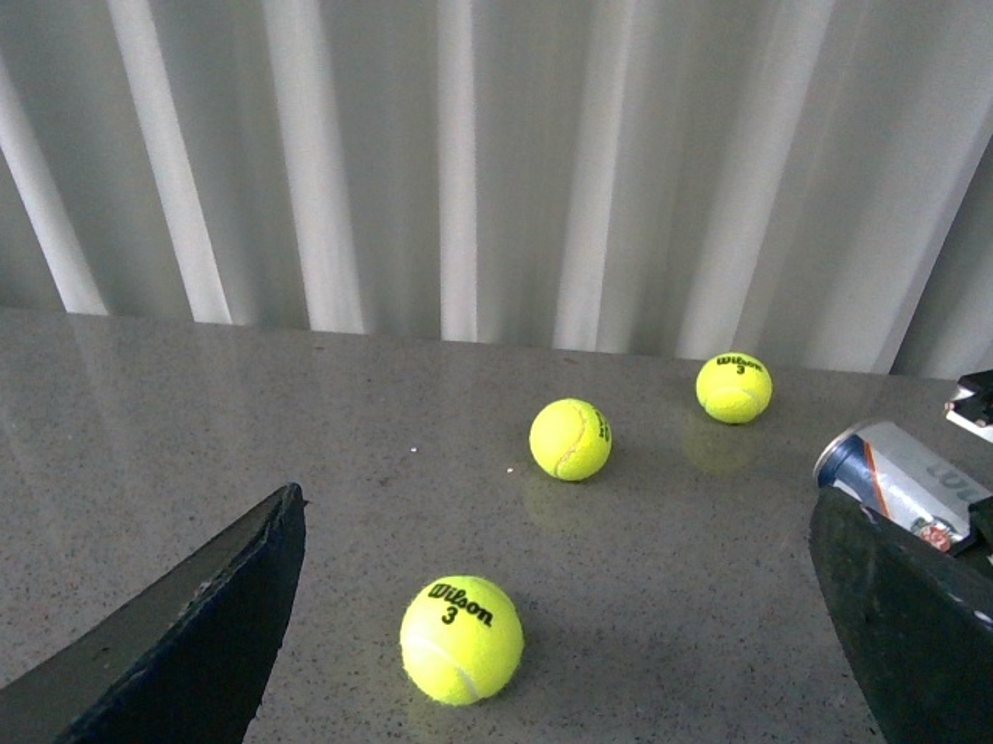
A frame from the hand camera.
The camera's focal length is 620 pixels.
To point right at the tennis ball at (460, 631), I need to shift 1.1 inches to the left and 8.2 inches down.
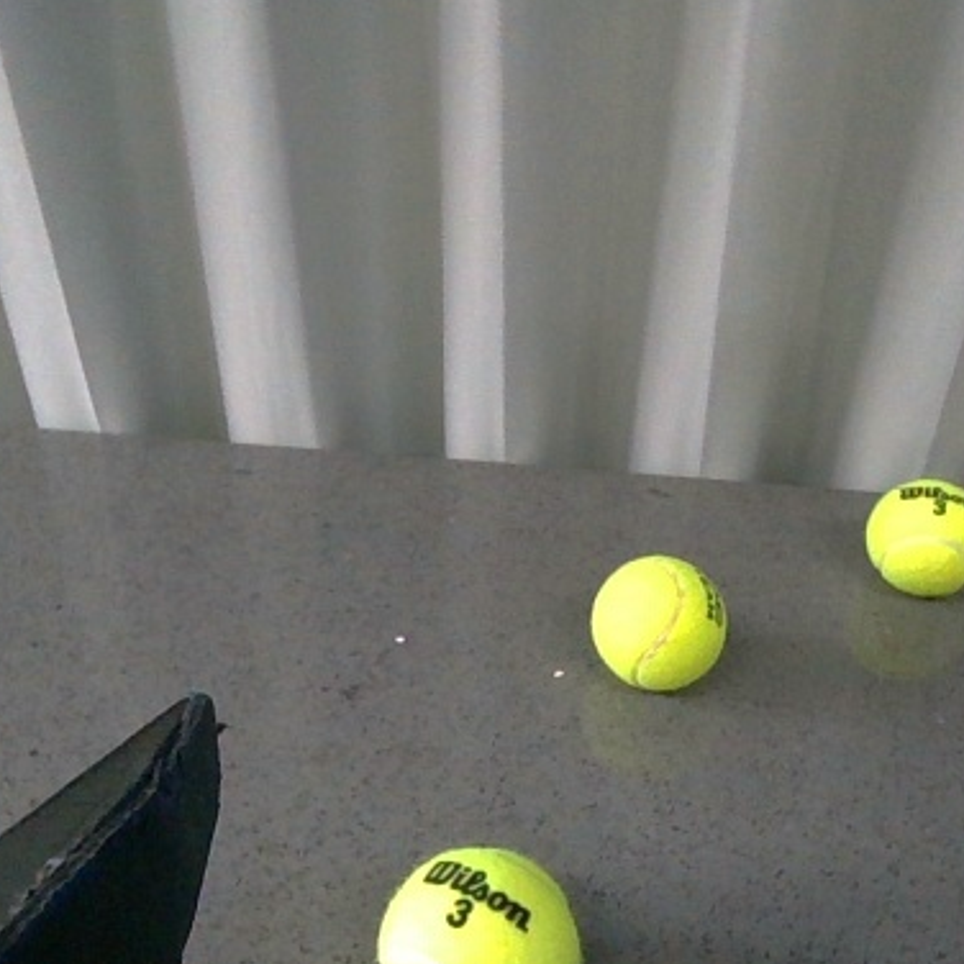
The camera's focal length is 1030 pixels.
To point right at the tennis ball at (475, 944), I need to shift 1.1 inches to the left and 8.3 inches down.
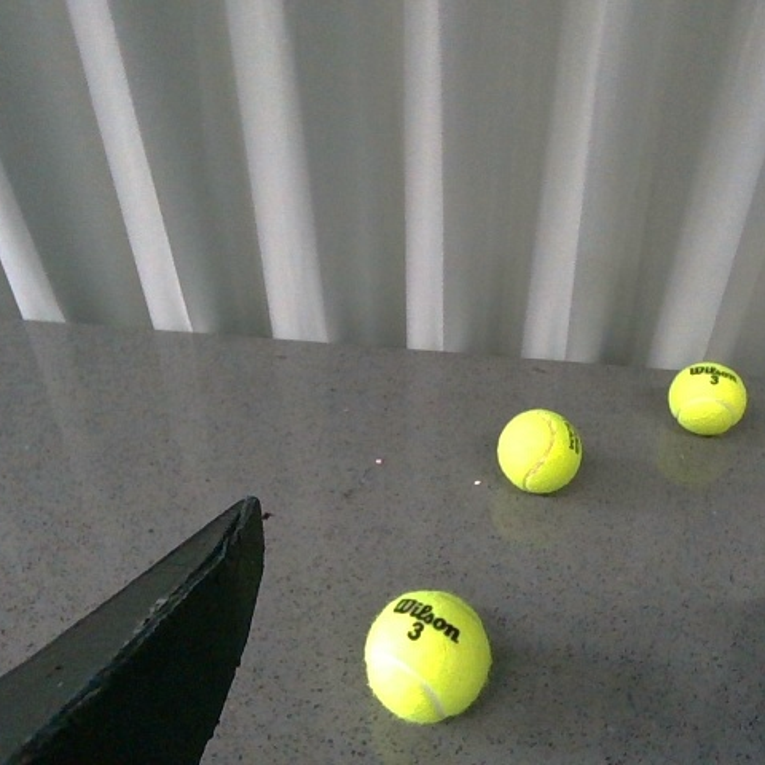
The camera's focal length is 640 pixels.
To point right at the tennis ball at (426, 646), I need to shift 1.0 inches to the left and 8.3 inches down.
